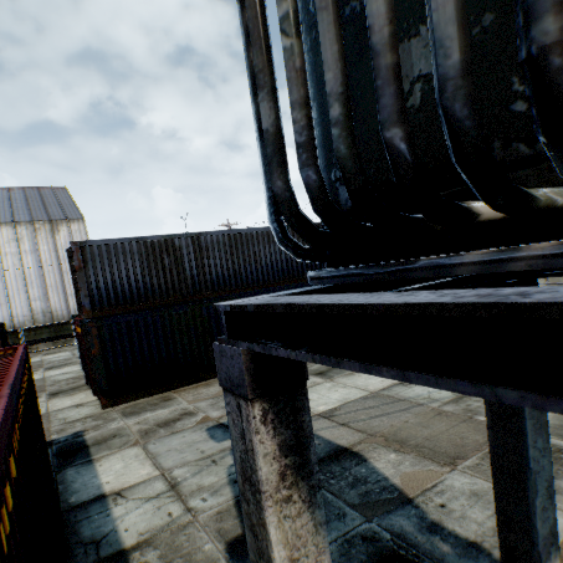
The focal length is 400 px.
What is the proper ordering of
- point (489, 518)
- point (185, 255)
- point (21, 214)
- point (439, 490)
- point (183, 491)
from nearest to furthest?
point (489, 518), point (439, 490), point (183, 491), point (185, 255), point (21, 214)

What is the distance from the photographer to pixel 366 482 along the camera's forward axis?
21.7 ft

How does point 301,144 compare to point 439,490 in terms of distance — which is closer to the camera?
point 301,144

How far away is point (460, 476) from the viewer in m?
6.43

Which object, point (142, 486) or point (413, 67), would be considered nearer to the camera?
point (413, 67)

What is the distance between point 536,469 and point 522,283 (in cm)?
139

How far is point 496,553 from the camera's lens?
4.70 metres

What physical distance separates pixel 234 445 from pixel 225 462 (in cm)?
681

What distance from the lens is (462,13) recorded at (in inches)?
38.2

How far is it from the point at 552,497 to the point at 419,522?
117 inches

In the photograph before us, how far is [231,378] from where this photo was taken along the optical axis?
71.8 inches

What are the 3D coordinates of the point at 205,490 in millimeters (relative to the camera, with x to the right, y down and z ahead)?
(-1396, 3843, 7043)

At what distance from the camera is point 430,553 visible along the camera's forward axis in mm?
4831

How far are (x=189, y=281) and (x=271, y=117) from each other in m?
16.4

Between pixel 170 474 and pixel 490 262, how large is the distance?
26.8 ft

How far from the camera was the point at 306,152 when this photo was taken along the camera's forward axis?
1.49 meters

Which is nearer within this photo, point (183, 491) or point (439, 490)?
point (439, 490)

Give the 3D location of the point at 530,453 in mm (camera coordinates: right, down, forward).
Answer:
(1824, 1269, 2886)

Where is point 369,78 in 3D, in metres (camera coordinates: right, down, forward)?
(0.40, -0.93, 1.90)

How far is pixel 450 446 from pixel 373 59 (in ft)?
26.0

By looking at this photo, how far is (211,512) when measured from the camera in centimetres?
632

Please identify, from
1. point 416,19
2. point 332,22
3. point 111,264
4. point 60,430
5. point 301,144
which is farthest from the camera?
point 111,264

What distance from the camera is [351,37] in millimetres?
1971
